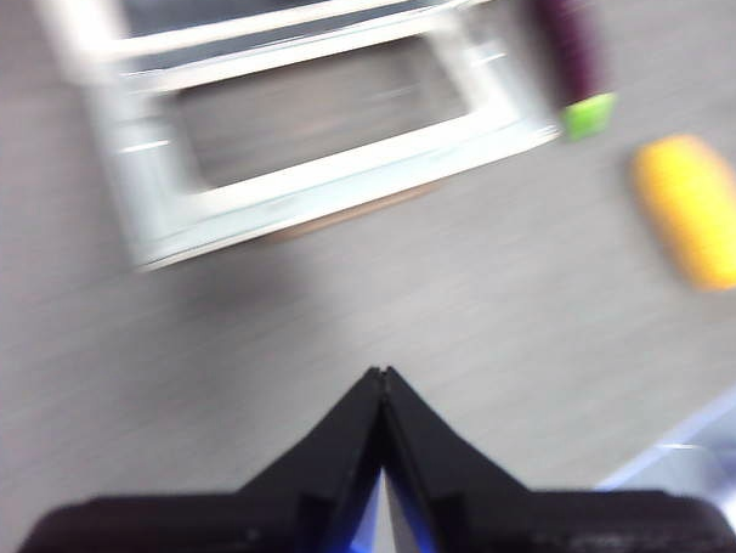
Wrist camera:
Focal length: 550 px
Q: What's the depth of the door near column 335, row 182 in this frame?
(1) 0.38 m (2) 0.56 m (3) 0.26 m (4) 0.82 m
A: (1) 0.38 m
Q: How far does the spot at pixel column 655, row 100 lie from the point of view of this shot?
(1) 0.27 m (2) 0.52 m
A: (2) 0.52 m
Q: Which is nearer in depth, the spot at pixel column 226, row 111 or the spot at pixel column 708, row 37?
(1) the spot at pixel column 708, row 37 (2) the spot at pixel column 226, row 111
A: (2) the spot at pixel column 226, row 111
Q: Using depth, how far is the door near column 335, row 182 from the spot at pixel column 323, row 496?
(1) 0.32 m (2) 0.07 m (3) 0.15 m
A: (1) 0.32 m
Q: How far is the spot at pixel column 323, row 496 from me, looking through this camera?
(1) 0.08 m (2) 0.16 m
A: (1) 0.08 m
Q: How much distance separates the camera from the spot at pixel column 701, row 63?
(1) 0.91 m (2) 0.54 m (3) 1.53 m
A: (2) 0.54 m
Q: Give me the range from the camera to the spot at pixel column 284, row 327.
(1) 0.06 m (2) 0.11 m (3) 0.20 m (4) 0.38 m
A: (4) 0.38 m
